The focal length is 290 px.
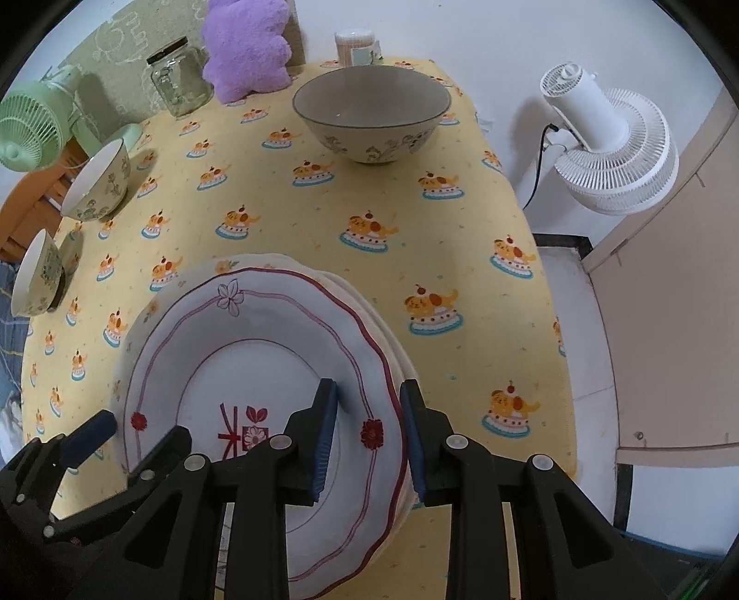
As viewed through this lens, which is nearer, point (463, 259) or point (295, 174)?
point (463, 259)

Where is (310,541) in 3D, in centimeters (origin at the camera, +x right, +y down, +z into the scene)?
(-2.4, 9.6, 9.2)

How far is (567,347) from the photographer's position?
2.910ft

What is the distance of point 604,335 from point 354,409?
1.267 meters

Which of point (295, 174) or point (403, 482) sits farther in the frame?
point (295, 174)

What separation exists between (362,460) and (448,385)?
0.091m

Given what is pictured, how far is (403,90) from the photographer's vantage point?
0.200 m

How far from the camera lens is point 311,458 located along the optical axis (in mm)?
72

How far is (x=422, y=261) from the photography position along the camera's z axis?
202mm

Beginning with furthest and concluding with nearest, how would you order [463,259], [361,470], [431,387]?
1. [463,259]
2. [431,387]
3. [361,470]

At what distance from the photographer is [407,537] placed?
14.3 cm

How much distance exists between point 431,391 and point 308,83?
0.890 feet

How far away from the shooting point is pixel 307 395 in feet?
0.433

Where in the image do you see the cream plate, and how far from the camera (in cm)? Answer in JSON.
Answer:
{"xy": [222, 265], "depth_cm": 14.6}

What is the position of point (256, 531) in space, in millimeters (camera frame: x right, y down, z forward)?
(-23, 46, 44)

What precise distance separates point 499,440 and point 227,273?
0.642 feet

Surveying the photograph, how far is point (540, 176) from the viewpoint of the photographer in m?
0.430

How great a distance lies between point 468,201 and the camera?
22.0 cm
